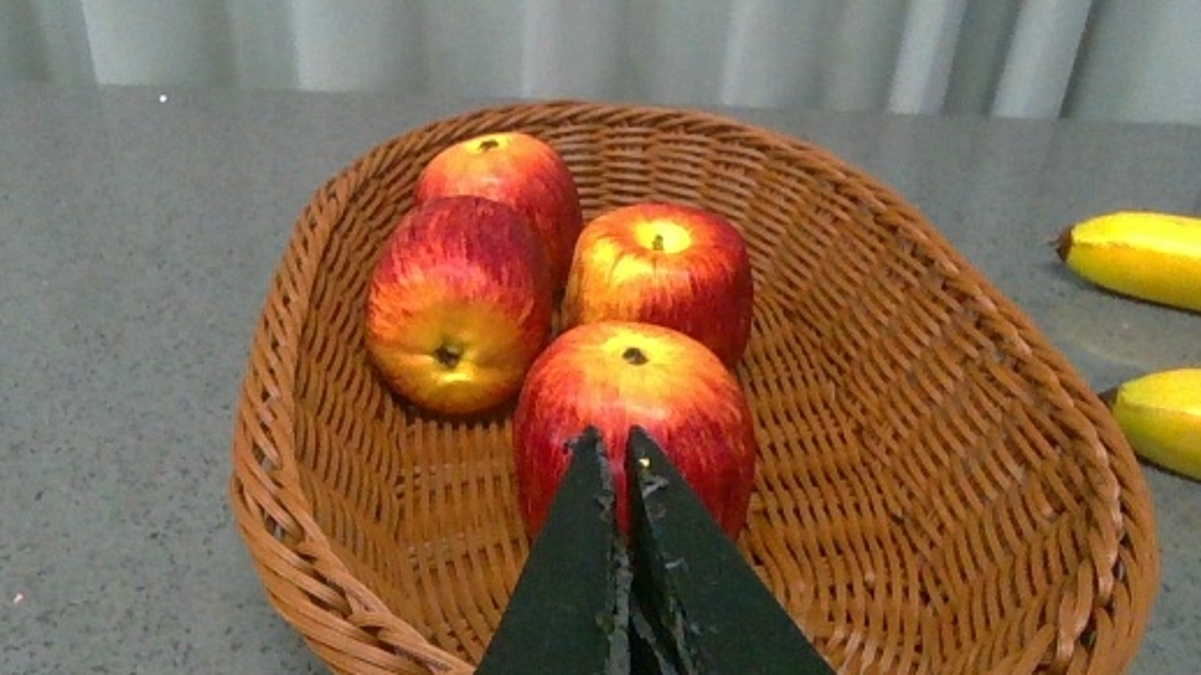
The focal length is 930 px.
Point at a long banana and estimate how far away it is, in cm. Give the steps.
Position in the image: (1185, 418)
Endpoints: (1178, 369), (1178, 472)
Apparent size = 472 - 369 = 103 px
Physical size ≈ 3.5 cm
Distance from the camera = focal length * physical size / apparent size = 930 * 3.5 / 103 = 31.6 cm
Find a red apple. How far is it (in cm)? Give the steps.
Position in the image: (613, 374)
Endpoints: (513, 427), (752, 430)
Apparent size = sqrt((752 - 513)^2 + (430 - 427)^2) = 239 px
Physical size ≈ 6.4 cm
Distance from the camera = focal length * physical size / apparent size = 930 * 6.4 / 239 = 24.9 cm
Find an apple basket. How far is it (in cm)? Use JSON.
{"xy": [954, 534], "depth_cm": 26.5}
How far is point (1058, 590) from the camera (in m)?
0.20
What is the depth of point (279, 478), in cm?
22.1
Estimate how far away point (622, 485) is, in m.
0.13
